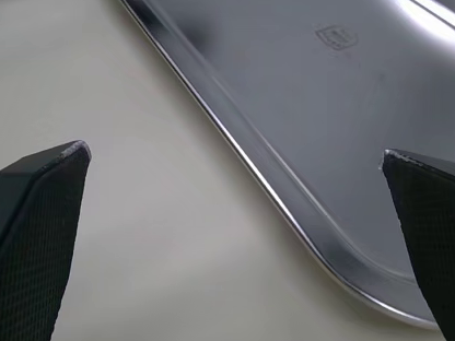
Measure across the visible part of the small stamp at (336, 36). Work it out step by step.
Real size ≈ 2.1 cm
Edge pixels: (323, 28), (351, 46)
Size in the image = √((351 - 323)² + (46 - 28)²) = 33 px
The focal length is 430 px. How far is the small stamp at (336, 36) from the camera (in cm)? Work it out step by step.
Distance = focal length × real size / size in the image = 430 × 2.1 / 33 = 27.4 cm
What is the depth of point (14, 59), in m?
0.241
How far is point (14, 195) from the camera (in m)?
0.068
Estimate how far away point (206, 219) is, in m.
0.177
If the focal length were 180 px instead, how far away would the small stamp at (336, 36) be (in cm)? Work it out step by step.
Distance = focal length × real size / size in the image = 180 × 2.1 / 33 = 11.5 cm
